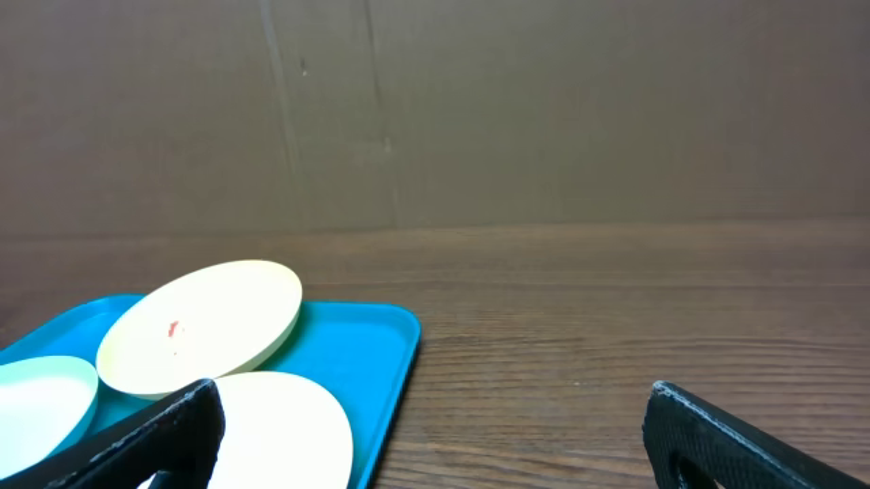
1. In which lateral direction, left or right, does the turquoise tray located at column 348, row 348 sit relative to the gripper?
left
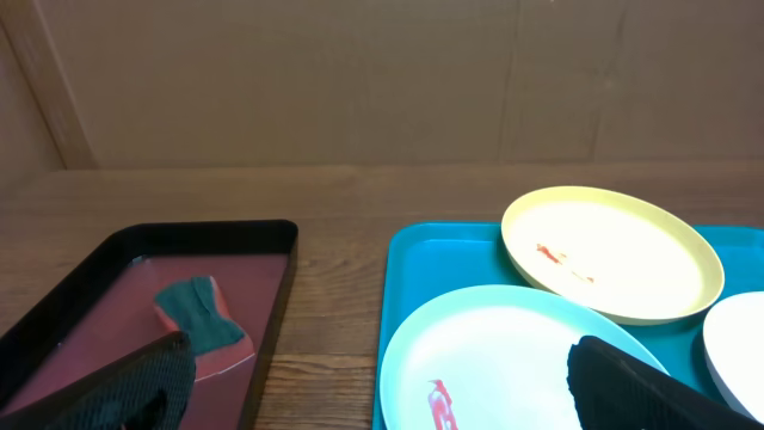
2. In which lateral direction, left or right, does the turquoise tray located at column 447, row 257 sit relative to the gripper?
right
